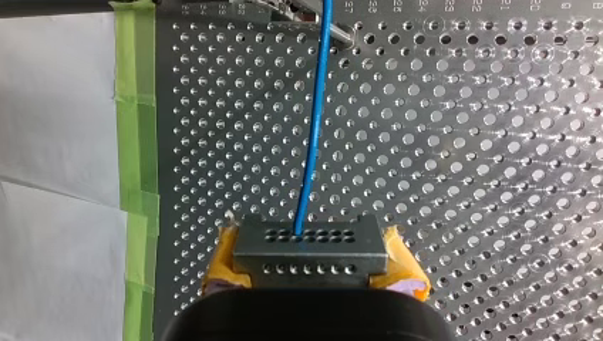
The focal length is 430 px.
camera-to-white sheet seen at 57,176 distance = 0.506 m
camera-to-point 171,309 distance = 0.477 m
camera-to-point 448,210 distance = 0.361 m
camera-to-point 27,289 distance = 0.577 m
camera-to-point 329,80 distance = 0.375 m
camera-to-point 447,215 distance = 0.362 m
